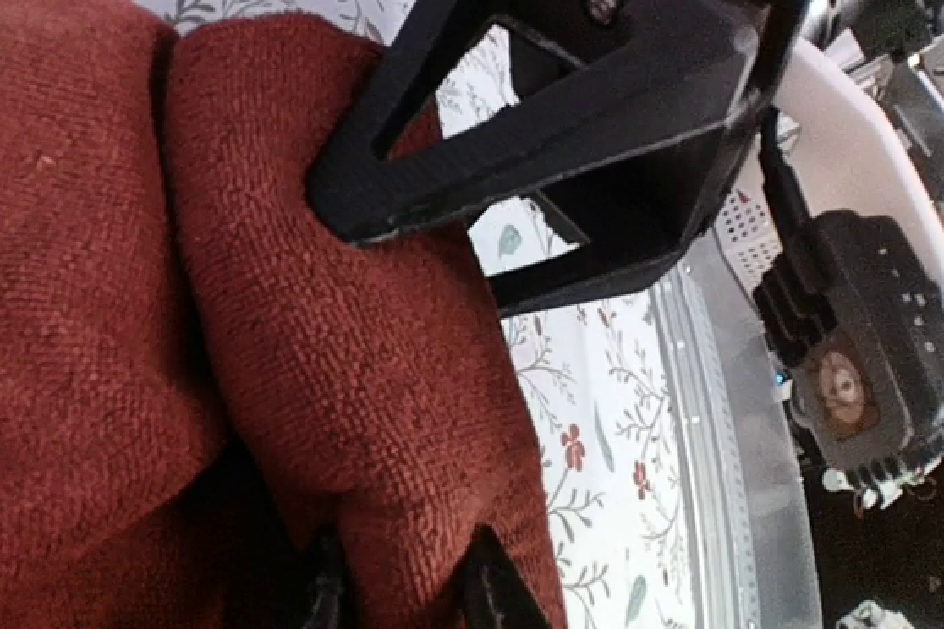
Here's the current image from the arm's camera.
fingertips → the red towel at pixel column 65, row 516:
6 centimetres
